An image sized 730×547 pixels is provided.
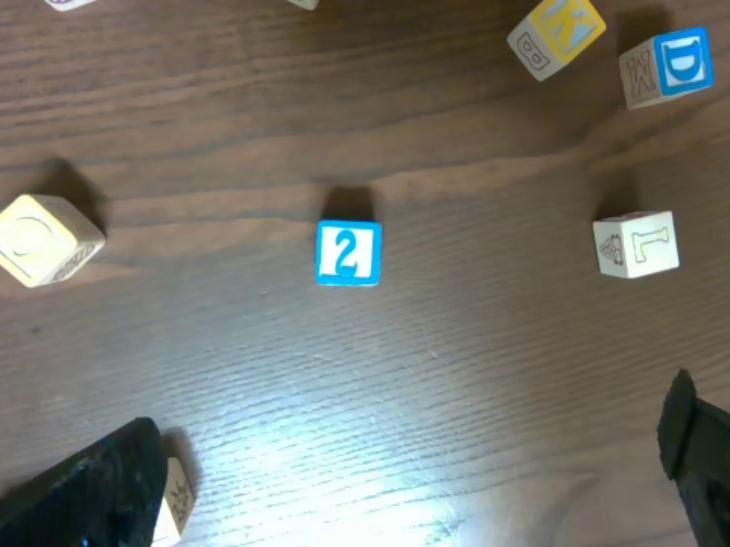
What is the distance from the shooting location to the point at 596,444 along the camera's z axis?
285 mm

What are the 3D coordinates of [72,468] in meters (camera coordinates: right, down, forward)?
(-0.043, 0.029, 0.076)

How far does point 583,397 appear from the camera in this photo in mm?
281

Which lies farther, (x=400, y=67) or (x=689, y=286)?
(x=689, y=286)

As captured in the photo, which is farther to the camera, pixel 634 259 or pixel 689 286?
pixel 689 286

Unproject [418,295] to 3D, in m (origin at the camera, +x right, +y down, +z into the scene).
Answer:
(0.030, 0.012, 0.267)

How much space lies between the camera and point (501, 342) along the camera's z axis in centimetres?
27.3

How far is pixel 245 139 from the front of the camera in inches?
9.92

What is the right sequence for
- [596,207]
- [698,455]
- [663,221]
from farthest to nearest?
[596,207], [663,221], [698,455]

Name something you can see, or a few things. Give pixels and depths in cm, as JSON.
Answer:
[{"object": "pale block", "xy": [41, 239], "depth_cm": 22.0}]

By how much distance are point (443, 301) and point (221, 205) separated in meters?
0.126

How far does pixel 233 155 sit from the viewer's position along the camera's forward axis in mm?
252

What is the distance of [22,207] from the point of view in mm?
219

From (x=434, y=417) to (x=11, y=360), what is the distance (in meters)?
0.216

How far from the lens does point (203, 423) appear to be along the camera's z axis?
0.265m

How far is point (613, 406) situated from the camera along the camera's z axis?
28.3cm

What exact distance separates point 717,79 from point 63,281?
37.0 centimetres

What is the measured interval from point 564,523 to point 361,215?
0.221 meters
